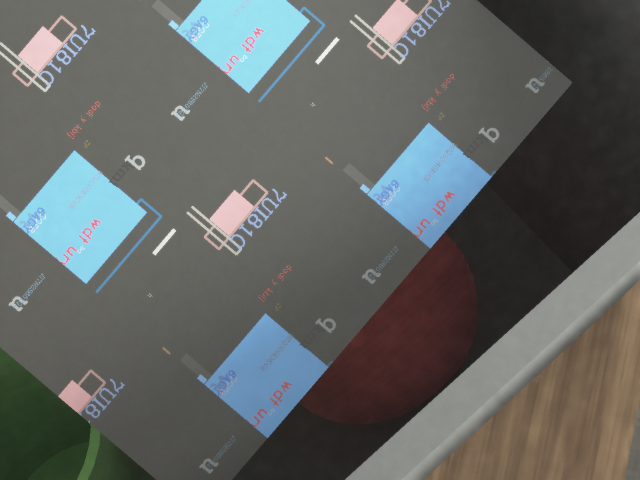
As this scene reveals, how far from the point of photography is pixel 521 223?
0.550 metres

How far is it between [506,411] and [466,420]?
225mm

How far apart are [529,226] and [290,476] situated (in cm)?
13.6

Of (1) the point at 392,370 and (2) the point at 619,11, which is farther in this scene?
(1) the point at 392,370

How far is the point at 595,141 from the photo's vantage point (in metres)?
0.443

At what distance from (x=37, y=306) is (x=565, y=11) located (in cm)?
17.0

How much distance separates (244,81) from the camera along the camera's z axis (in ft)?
1.182

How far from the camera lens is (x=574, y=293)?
1.046 ft

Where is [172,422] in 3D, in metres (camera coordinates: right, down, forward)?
(-0.039, 0.048, 0.363)

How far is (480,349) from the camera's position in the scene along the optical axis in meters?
0.536

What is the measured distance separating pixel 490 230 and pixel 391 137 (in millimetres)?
196

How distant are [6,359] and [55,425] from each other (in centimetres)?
5.1

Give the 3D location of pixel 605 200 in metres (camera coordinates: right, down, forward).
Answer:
(0.097, -0.013, 0.469)

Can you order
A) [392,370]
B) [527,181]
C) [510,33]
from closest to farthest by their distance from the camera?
[510,33] → [392,370] → [527,181]

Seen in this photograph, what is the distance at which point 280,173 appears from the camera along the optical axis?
1.184 feet

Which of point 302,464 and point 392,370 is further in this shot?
point 302,464

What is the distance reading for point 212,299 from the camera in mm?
362

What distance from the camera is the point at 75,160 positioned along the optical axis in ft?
1.184

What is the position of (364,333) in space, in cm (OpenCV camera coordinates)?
(1.5, 3.1, 45.8)

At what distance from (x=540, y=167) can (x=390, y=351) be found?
92 mm

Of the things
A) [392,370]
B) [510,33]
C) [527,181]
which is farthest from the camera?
[527,181]

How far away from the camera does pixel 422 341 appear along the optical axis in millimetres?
462

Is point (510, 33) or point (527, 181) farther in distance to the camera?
point (527, 181)
